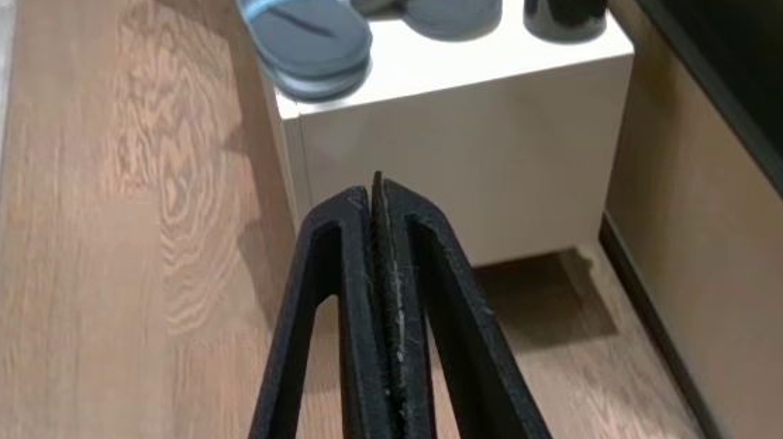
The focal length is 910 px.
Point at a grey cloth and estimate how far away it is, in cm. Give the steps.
Pixel: (311, 33)
Edge pixels: (255, 44), (343, 3)
Size in the image = sqrt((343 - 255)^2 + (44 - 3)^2) = 97 px
Real size ≈ 10.9 cm
Distance from the camera = focal length * real size / size in the image = 910 * 10.9 / 97 = 102.3 cm
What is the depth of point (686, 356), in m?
1.082
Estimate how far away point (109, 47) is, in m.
1.756
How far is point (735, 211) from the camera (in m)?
0.927
